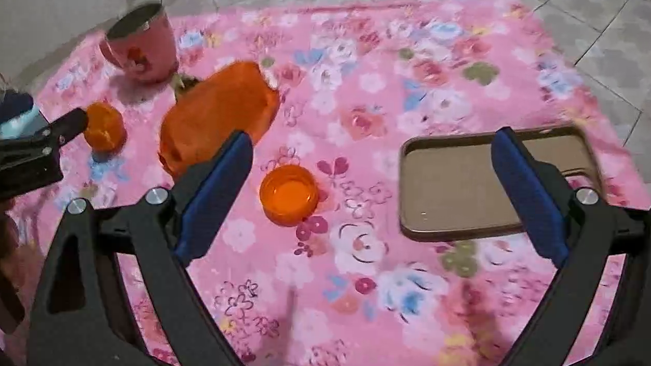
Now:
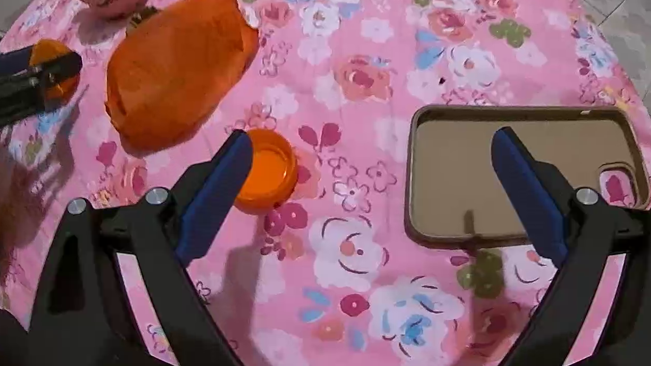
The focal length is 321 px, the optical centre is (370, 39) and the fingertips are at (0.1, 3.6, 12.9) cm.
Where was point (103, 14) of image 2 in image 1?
[140, 79]
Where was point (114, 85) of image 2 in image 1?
[169, 140]
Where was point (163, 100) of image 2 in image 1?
[211, 149]
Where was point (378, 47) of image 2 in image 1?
[373, 96]
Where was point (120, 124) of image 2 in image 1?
[174, 169]
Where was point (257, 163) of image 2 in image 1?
[286, 189]
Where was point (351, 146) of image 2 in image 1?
[357, 173]
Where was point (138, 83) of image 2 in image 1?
[190, 138]
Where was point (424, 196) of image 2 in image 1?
[412, 204]
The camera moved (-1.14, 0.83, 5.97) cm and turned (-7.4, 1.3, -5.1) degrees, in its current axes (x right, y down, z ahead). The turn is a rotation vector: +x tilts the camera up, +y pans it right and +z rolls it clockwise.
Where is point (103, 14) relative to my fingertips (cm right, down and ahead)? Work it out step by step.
Match in image 1: (140, 79)
Lens distortion: too large to triangulate
Estimated depth: about 21.7 cm
Right of the camera: about -24.5 cm
Down from the camera: about -2.3 cm
From the fingertips = (right, down, depth) - fingertips = (-24.5, -2.3, 21.7) - (0.1, 3.6, 12.9) = (-24.6, -5.9, 8.8) cm
Between the fingers? no
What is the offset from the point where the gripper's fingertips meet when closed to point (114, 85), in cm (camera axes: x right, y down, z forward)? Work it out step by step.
Match in image 1: (169, 140)
Lens distortion: too large to triangulate
Estimated depth: about 14.2 cm
Right of the camera: about -15.0 cm
Down from the camera: about 2.7 cm
From the fingertips = (right, down, depth) - fingertips = (-15.0, 2.7, 14.2) - (0.1, 3.6, 12.9) = (-15.1, -0.9, 1.3) cm
Between the fingers? no
